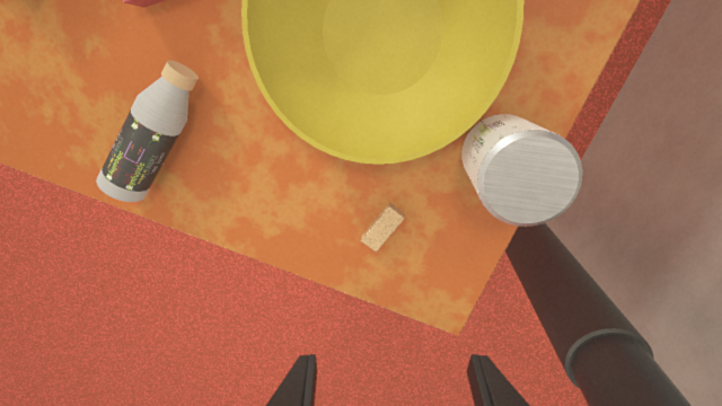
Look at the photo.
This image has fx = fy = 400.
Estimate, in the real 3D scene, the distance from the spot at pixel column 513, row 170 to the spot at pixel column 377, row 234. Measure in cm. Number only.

17.2

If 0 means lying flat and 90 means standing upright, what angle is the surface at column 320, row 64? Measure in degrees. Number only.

36

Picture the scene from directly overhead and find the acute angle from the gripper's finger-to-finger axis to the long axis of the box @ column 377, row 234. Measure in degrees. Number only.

54

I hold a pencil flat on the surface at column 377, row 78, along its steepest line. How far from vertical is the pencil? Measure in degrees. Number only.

90

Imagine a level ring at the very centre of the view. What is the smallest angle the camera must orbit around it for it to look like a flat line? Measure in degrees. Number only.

70

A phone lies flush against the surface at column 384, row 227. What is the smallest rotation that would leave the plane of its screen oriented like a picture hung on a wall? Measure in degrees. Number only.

90

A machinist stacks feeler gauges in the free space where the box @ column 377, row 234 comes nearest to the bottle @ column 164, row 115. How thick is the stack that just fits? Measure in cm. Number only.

21.7

